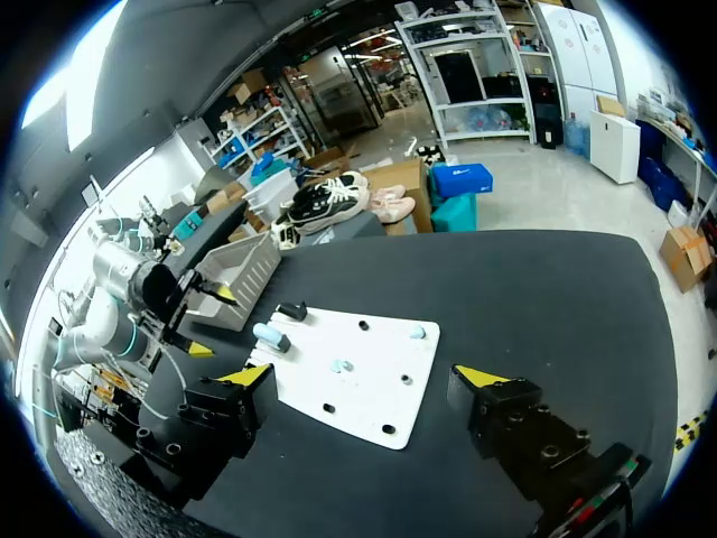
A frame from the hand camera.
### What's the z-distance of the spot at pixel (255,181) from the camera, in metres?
2.32

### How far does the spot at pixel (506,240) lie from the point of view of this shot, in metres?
0.33

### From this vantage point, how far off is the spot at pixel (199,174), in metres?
3.83

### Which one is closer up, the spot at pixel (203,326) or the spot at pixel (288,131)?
spot at pixel (203,326)

